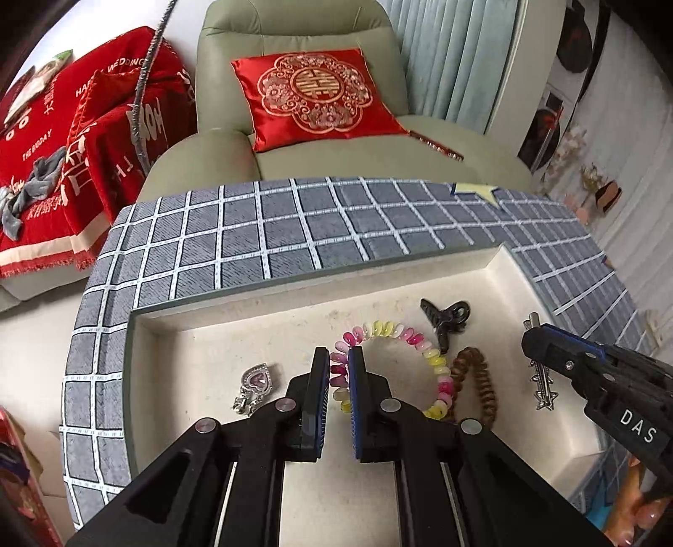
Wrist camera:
which of the spot at (127, 311) and the spot at (411, 110) does the camera see from farther away Answer: The spot at (411, 110) is farther.
Where in the image can you see a silver heart clip? Not visible? Then just say unknown. Answer: (255, 385)
Between the spot at (307, 350) and the tray at (168, 324), what's the distance? Not visible? Then just say unknown. Answer: Around 9 cm.
Where in the image do you see a gray checked cloth, and how far from the camera (in cm)? Not visible? Then just say unknown. Answer: (269, 227), 22 cm
